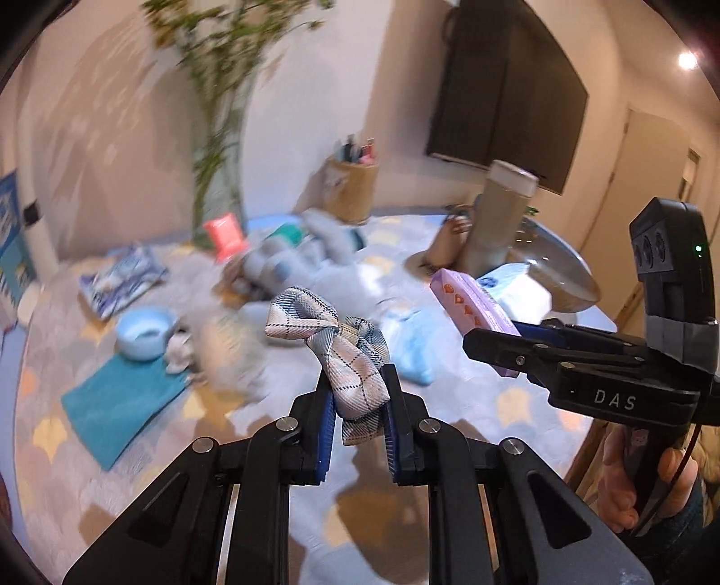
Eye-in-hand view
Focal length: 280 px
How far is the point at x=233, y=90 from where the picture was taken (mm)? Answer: 258
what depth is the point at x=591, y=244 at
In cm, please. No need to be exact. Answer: 182
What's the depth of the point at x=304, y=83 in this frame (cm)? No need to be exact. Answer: 36
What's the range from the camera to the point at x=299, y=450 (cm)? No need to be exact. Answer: 7
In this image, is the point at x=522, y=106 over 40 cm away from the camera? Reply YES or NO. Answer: YES
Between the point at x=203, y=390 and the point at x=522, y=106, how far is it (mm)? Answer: 879
